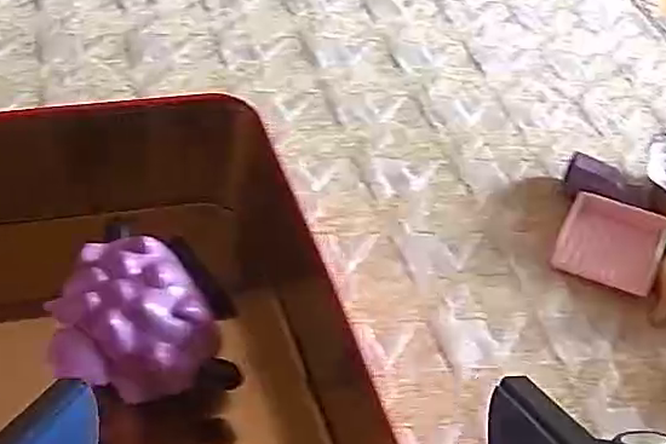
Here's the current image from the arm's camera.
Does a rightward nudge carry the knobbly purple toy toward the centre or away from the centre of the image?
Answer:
toward the centre
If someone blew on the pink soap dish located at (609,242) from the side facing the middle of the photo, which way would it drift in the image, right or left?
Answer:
right
